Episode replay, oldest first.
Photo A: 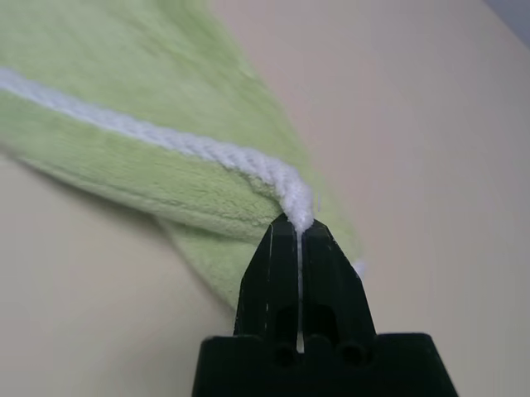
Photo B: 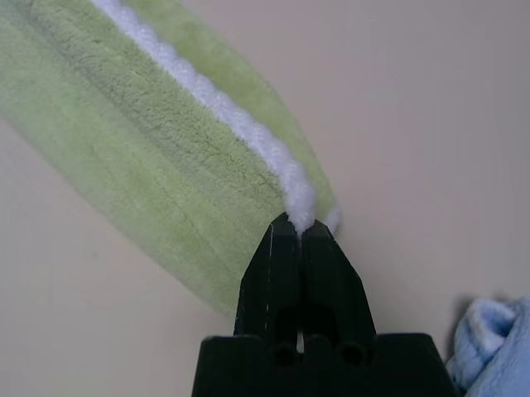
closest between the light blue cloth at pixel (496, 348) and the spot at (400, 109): the light blue cloth at pixel (496, 348)
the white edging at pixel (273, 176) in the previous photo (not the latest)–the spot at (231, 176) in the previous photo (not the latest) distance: 2.3 centimeters
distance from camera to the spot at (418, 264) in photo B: 20.9 centimeters
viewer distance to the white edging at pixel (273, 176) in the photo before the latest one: 14.5 centimeters
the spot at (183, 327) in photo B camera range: 17.2 centimeters
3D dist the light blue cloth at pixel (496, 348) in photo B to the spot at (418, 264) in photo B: 6.0 centimeters
